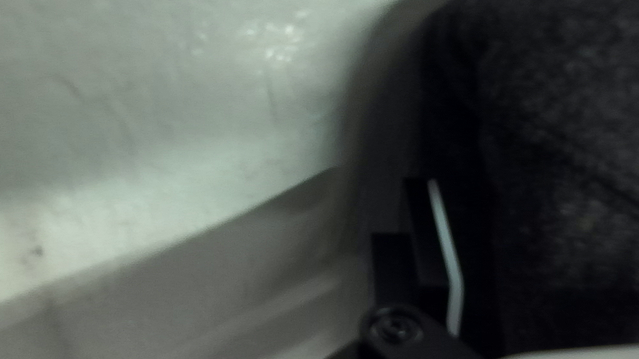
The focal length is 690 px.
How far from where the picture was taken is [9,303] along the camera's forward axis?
131 mm

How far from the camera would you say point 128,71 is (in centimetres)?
11.6

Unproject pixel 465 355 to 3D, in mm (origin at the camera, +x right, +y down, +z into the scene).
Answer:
(21, 25, 97)

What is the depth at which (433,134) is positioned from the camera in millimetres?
151

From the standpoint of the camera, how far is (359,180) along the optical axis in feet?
0.554

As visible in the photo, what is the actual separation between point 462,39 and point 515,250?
0.139 ft

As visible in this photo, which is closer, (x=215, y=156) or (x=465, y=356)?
(x=465, y=356)

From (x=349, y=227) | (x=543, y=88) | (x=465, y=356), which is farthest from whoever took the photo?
(x=349, y=227)

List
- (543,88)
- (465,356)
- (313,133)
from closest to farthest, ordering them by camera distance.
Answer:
(465,356) < (543,88) < (313,133)

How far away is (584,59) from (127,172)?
86mm

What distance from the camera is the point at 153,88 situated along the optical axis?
120 mm

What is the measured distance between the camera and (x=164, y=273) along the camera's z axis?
0.150 metres

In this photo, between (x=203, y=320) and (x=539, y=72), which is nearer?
(x=539, y=72)

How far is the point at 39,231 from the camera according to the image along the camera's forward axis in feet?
0.410

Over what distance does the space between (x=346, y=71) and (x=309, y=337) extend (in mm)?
90

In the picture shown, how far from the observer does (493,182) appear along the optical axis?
5.29 inches

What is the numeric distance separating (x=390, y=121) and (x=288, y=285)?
0.169 ft

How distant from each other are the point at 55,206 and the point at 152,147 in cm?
2.0

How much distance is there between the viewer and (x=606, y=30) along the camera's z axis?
12.4 cm

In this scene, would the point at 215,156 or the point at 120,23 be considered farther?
the point at 215,156

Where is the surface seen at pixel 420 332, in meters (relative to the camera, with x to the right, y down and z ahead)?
(0.015, 0.023, 0.103)

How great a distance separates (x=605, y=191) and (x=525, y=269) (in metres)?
0.022

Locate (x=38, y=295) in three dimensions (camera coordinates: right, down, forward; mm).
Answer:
(-54, 22, 134)
